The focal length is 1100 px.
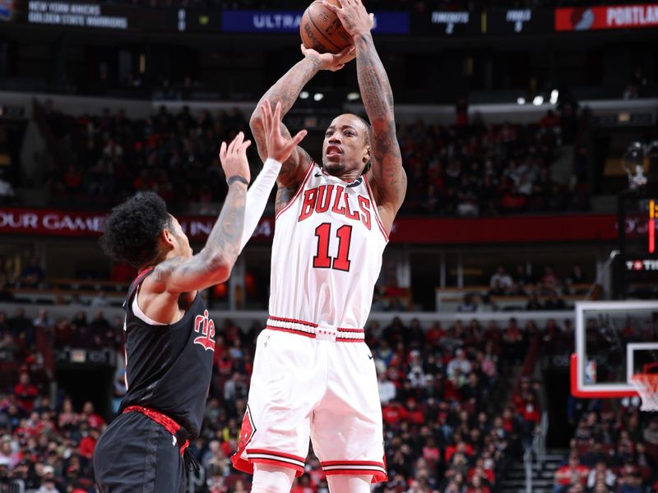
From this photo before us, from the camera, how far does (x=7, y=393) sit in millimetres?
20703

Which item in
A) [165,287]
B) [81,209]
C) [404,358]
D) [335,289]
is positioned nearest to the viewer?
[165,287]

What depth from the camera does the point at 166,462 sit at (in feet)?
17.4

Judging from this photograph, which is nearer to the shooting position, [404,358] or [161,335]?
[161,335]

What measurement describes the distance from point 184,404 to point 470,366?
1677 cm

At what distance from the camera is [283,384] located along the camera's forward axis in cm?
599

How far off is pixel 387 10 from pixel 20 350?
43.8 feet

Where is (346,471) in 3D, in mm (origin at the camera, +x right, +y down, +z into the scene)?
(97, 1240, 6086)

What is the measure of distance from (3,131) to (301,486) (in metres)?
16.3

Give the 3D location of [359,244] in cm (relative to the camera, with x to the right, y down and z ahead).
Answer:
(17, -1, 622)

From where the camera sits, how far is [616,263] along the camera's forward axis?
14.2 meters

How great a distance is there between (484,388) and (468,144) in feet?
30.1

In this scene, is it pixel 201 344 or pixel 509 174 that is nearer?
pixel 201 344

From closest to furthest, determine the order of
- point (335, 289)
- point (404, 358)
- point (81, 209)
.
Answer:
1. point (335, 289)
2. point (404, 358)
3. point (81, 209)

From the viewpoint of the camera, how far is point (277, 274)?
624 cm

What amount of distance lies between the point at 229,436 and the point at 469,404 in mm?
4378

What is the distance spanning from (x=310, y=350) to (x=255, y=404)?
0.42 meters

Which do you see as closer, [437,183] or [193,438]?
[193,438]

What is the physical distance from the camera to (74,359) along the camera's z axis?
23.0m

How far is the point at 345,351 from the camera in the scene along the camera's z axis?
20.2ft

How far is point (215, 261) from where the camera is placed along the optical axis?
16.4ft

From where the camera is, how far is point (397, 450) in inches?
707

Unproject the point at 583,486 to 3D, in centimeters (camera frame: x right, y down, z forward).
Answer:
(384, 362, 1666)
